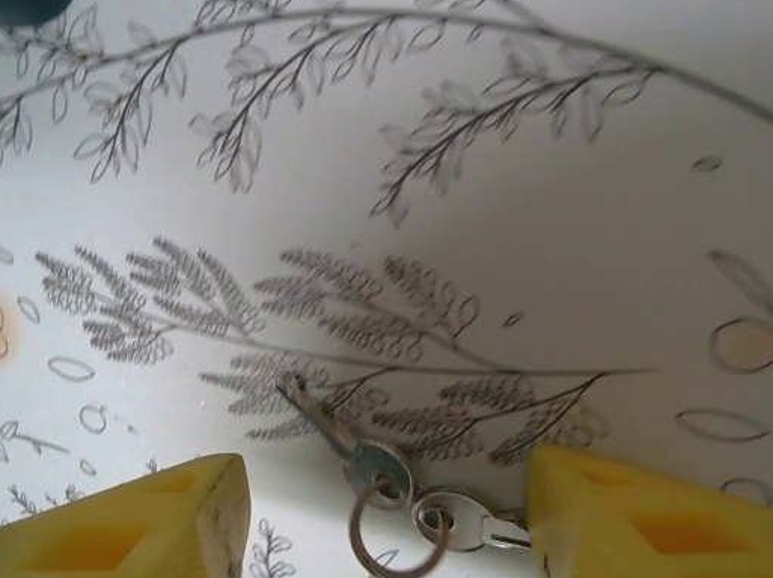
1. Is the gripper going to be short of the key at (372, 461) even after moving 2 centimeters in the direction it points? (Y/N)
N
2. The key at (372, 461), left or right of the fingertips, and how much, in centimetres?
Left by 0.2 centimeters
